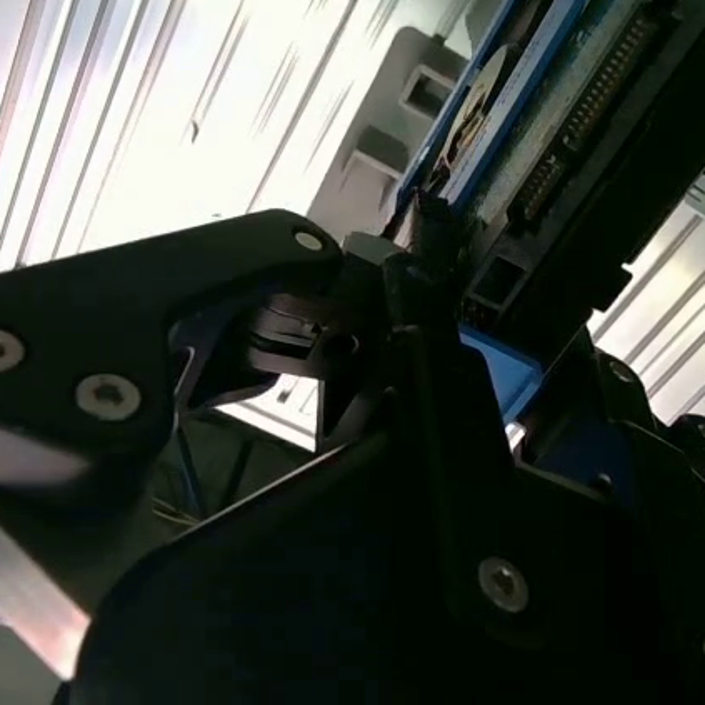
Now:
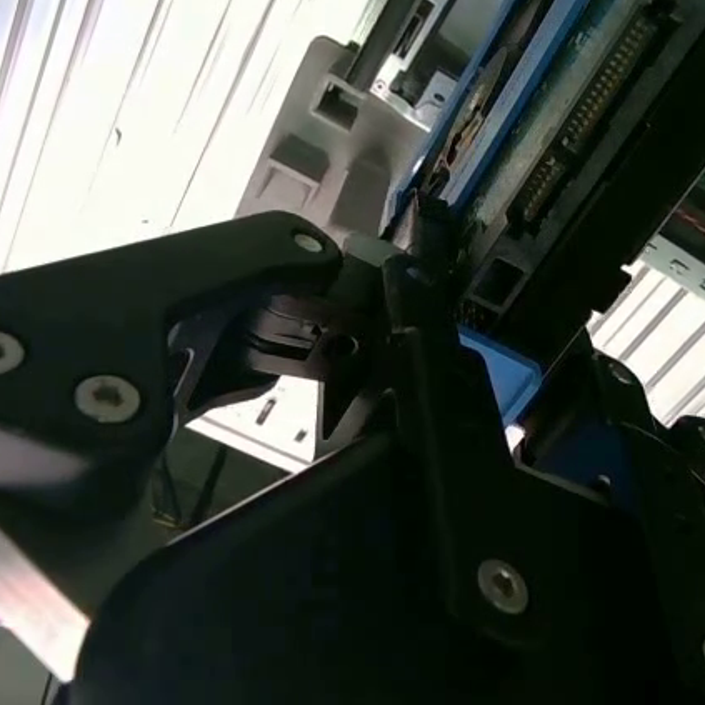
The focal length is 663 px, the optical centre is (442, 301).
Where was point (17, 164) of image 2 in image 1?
[92, 157]
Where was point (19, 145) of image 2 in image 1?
[95, 138]
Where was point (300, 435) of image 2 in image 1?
hidden
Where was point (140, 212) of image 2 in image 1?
[213, 205]
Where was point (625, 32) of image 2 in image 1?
on the gripper
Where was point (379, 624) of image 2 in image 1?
on the gripper
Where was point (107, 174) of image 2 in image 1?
[183, 167]
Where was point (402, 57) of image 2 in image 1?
hidden
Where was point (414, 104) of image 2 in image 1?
hidden
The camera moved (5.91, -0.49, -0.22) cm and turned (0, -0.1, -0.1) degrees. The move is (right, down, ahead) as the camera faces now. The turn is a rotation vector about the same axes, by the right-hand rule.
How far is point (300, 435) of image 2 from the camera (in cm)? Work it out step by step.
Same point in image 1: hidden, so can't triangulate
Depth ≈ 61.9 cm
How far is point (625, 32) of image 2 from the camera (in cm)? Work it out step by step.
Same point in image 1: it moves with the camera, so can't triangulate
Depth ≈ 10.8 cm
